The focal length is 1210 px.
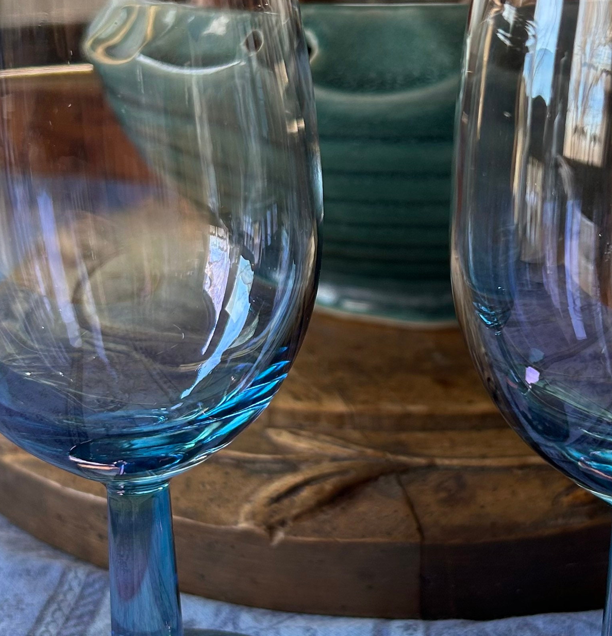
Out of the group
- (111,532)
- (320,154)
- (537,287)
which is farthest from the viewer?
(320,154)

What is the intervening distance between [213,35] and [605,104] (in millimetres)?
86

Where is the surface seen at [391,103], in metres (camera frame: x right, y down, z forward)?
(0.03, -0.08, 0.45)

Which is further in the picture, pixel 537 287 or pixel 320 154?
pixel 320 154

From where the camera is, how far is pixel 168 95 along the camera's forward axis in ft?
0.87

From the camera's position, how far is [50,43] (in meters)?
0.26

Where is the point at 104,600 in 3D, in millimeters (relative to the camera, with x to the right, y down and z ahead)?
(-65, 91, 392)

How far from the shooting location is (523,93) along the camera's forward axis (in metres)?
0.24

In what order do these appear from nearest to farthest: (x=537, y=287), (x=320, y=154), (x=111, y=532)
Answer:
(x=537, y=287) → (x=111, y=532) → (x=320, y=154)

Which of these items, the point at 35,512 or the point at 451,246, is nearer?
the point at 451,246

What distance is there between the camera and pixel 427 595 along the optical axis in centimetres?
36

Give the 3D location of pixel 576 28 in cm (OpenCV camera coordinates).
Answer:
(5, -6, 23)

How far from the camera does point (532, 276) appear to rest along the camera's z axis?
252mm

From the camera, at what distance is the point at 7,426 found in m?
0.29

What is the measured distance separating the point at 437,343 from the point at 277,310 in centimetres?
23

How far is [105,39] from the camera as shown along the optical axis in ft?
0.85

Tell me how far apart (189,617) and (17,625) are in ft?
0.17

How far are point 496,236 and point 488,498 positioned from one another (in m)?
0.13

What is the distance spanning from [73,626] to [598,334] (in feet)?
0.67

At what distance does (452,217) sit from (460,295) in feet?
0.06

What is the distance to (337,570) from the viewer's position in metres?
0.36

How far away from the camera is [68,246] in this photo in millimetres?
266

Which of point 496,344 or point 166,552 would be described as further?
point 166,552
